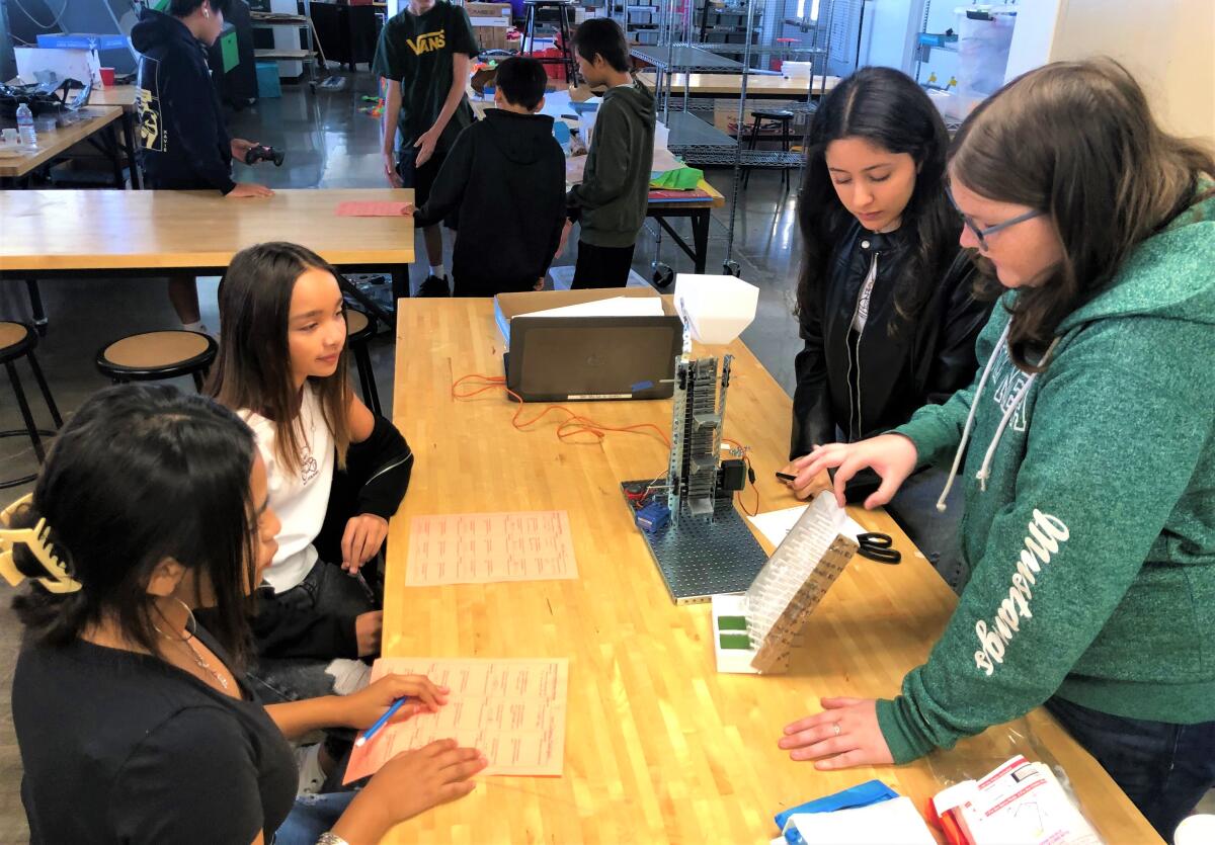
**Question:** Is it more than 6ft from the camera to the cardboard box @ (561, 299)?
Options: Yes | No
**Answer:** Yes

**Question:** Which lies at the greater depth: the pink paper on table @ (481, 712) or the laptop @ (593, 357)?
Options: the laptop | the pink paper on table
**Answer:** the laptop

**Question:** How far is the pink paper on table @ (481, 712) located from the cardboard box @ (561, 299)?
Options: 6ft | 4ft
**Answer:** 4ft

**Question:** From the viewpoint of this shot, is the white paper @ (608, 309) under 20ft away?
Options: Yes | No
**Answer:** Yes

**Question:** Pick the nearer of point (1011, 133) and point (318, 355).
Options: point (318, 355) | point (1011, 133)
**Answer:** point (1011, 133)

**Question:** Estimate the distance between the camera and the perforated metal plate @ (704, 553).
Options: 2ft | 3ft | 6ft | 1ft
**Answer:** 6ft

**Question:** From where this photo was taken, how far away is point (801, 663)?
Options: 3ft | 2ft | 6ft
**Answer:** 6ft

